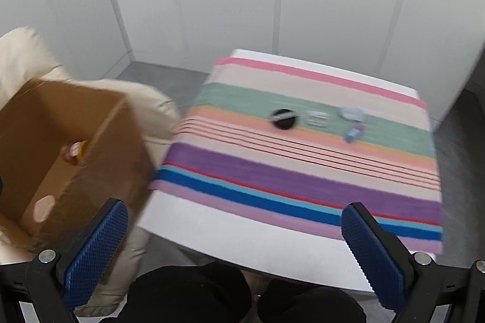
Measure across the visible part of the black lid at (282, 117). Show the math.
Real size ≈ 5.6 cm
Edge pixels: (271, 112), (296, 124)
Size in pixels = √((296 − 271)² + (124 − 112)²) = 28 px
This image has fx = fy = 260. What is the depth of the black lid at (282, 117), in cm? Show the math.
Depth = focal length × real size ÷ size in pixels = 260 × 5.6 ÷ 28 = 52.0 cm
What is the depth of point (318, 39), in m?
0.962
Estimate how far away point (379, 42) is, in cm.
85.5
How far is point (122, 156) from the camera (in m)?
0.368
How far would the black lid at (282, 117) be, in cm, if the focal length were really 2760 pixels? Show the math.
Depth = focal length × real size ÷ size in pixels = 2760 × 5.6 ÷ 28 = 552.0 cm
